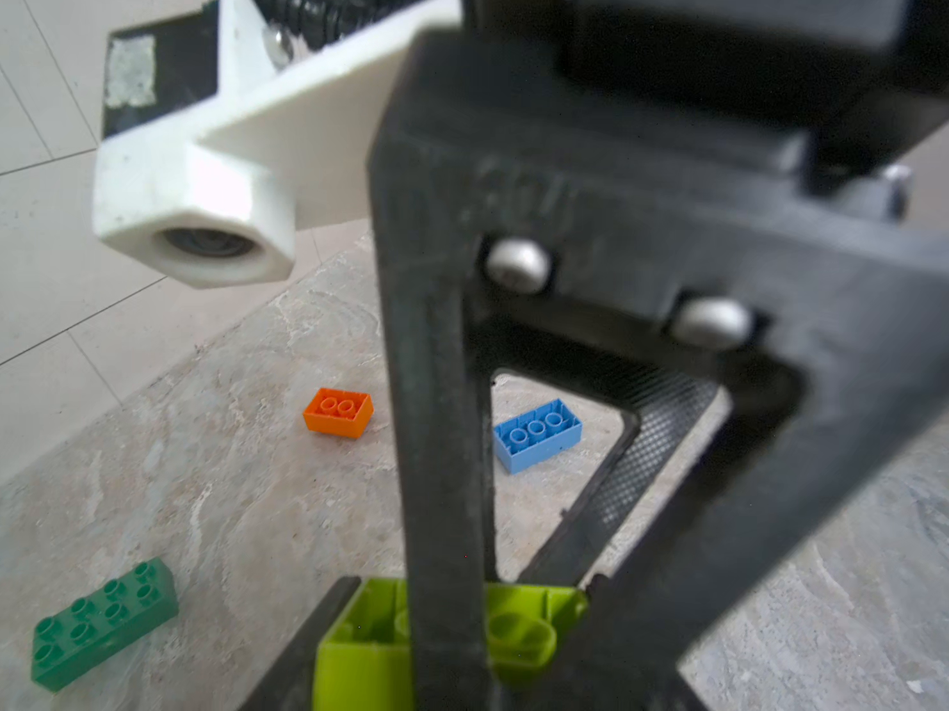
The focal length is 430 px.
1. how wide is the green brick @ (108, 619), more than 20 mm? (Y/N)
Y
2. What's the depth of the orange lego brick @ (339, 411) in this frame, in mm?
350 mm
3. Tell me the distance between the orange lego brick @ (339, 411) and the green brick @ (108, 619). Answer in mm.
172 mm
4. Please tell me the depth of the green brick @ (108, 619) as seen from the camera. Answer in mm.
238 mm
